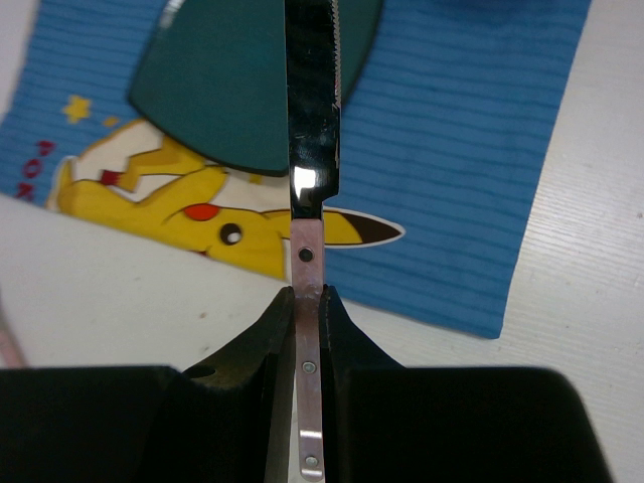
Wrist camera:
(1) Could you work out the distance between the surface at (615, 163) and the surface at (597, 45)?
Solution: About 0.086 m.
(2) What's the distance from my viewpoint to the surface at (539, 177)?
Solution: About 0.276 m.
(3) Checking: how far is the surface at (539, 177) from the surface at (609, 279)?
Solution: About 0.081 m.
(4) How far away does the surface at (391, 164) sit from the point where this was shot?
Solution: About 0.299 m.
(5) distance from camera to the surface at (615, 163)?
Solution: About 0.268 m.
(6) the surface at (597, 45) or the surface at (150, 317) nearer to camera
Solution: The surface at (597, 45).
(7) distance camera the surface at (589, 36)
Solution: About 0.278 m.
